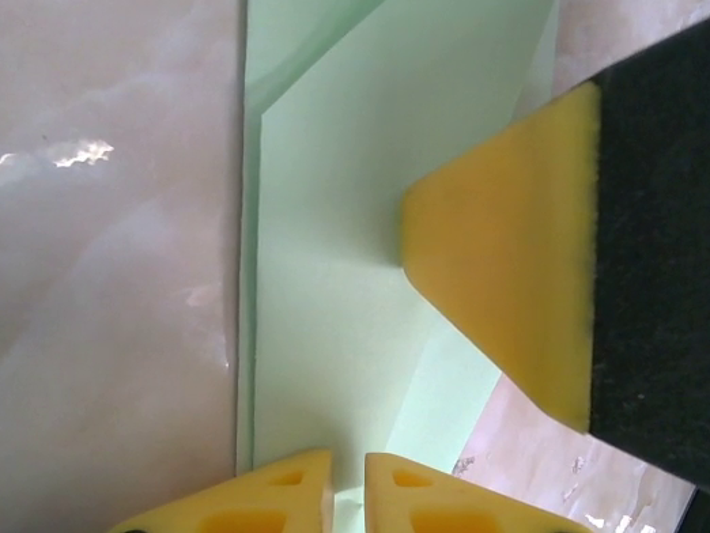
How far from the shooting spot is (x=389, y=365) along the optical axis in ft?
0.351

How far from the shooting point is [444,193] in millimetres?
81

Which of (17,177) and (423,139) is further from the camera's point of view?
(423,139)

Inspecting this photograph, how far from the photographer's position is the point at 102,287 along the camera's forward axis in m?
0.066

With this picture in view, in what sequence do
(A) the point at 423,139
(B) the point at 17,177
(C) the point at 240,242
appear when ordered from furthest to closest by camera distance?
(A) the point at 423,139 > (C) the point at 240,242 > (B) the point at 17,177

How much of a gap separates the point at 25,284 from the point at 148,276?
15 millimetres

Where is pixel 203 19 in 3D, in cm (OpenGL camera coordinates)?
(-2.0, 3.3, -7.1)

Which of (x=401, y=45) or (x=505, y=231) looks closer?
(x=505, y=231)

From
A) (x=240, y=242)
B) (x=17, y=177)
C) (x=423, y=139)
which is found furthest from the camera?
(x=423, y=139)

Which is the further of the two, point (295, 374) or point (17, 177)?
point (295, 374)

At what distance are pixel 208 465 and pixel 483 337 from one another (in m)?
0.045

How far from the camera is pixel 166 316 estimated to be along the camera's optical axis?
7.2cm

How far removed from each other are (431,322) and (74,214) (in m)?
0.075

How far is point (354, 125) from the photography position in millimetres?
92

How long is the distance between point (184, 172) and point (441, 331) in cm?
6.9

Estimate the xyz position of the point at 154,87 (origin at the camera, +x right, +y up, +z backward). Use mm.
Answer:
(-25, 23, -68)

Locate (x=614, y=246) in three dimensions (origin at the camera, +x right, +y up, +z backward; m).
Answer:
(0.023, 0.002, -0.048)

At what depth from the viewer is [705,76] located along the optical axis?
40 millimetres

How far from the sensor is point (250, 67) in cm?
7.7

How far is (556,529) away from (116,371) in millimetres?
59

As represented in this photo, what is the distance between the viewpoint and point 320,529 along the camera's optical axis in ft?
0.223

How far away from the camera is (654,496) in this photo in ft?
0.892
